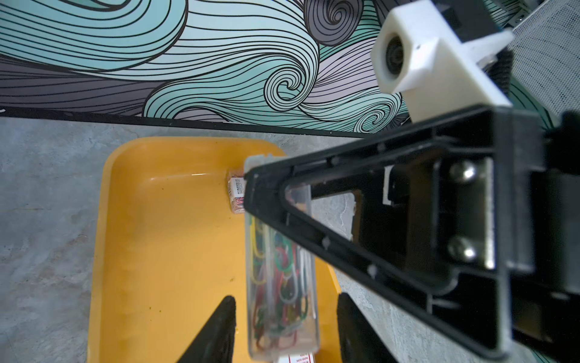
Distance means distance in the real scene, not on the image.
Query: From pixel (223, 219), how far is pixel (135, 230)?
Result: ~115 mm
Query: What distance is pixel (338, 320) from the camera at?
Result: ~93 mm
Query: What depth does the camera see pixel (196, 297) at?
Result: ~261 mm
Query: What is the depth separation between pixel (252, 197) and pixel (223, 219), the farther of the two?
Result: ~247 mm
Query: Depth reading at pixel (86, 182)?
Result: ~280 mm
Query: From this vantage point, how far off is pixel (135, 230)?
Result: ~271 mm
